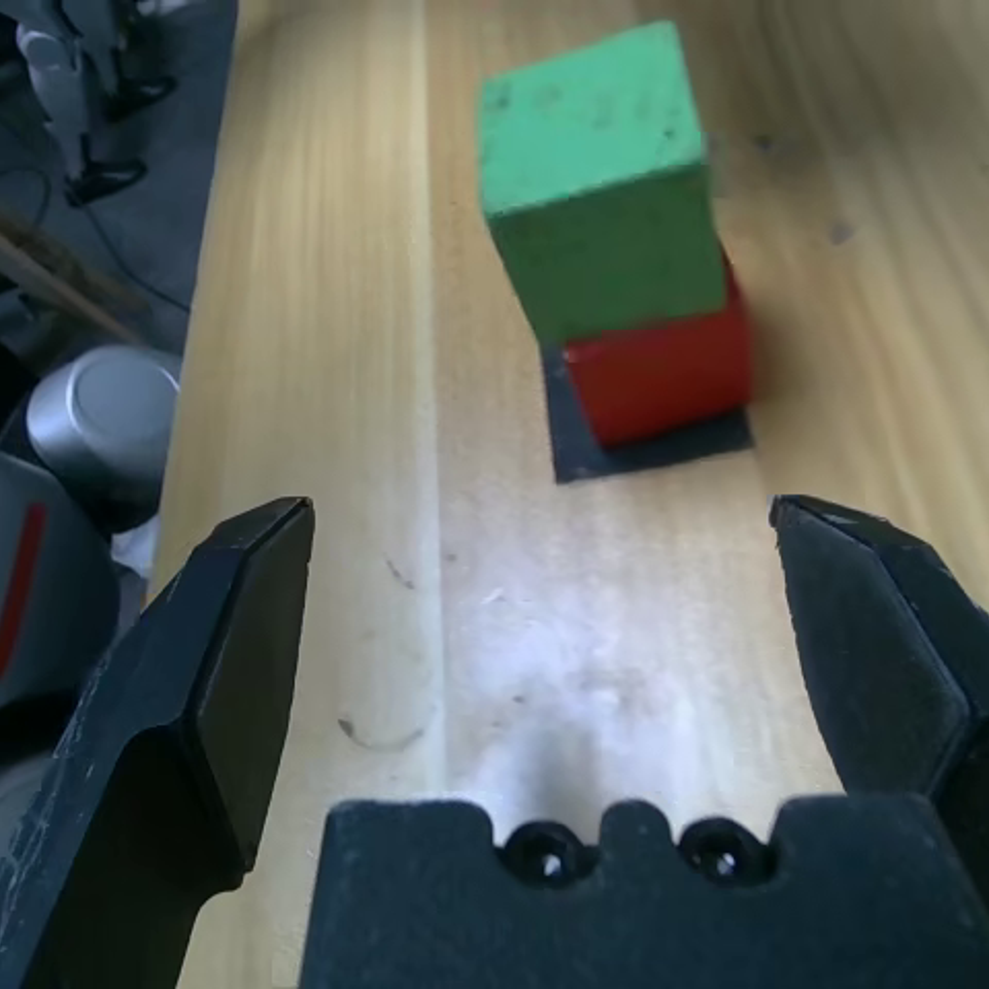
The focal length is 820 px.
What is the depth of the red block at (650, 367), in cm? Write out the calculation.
Actual size ~ 3.9 cm
Endpoints: (580, 395), (749, 328)
Apparent size = sqrt((749 - 580)**2 + (395 - 328)**2) = 182 px
Depth = focal length * actual size / apparent size = 820 * 3.9 / 182 = 17.6 cm
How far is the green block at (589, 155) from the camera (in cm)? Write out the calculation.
Actual size ~ 5.5 cm
Endpoints: (568, 55), (627, 327)
Apparent size = sqrt((627 - 568)**2 + (327 - 55)**2) = 278 px
Depth = focal length * actual size / apparent size = 820 * 5.5 / 278 = 16.2 cm
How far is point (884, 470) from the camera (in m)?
0.182
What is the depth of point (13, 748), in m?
0.383
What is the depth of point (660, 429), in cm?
20.4
